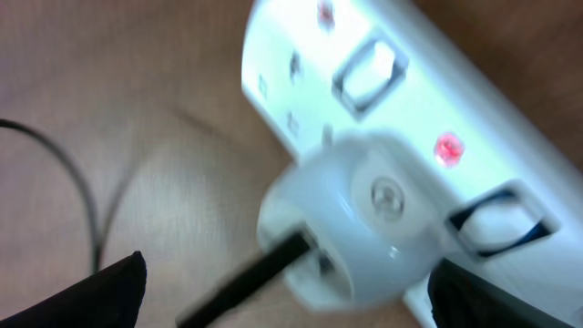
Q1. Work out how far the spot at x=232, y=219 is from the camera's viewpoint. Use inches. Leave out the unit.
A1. 6.1

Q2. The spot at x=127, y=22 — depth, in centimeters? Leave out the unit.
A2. 17.8

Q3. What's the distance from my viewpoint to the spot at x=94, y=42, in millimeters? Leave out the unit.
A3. 186

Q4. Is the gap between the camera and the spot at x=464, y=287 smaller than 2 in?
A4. no

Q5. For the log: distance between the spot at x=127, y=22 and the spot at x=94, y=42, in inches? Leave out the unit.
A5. 1.1

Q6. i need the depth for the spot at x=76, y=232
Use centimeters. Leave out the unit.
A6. 18.6

